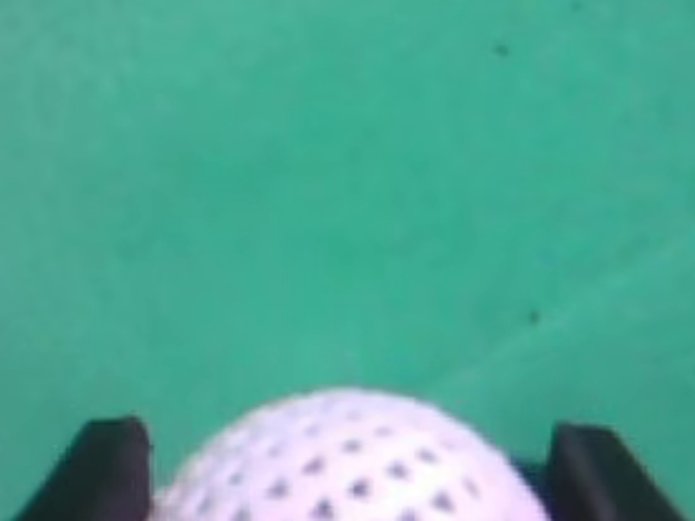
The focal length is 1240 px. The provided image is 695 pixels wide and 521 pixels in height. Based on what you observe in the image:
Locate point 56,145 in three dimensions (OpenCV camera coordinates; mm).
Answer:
(-29, -11, 123)

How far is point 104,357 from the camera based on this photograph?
0.13 m

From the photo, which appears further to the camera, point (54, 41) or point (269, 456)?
point (54, 41)

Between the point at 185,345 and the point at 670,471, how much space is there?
53mm

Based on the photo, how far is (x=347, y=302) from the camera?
128mm

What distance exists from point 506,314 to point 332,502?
40mm

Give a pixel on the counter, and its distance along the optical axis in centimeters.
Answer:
(281, 16), 12.3 centimeters

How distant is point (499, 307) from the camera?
13.0cm

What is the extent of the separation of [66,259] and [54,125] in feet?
0.04

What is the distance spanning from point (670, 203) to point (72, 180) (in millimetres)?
61

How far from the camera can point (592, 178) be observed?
128 mm

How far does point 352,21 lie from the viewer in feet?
0.41

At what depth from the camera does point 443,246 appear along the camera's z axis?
128mm

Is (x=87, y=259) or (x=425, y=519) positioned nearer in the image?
(x=425, y=519)

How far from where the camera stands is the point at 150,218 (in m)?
0.12

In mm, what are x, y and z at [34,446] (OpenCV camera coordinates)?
(-32, 19, 128)

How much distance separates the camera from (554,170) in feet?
0.42
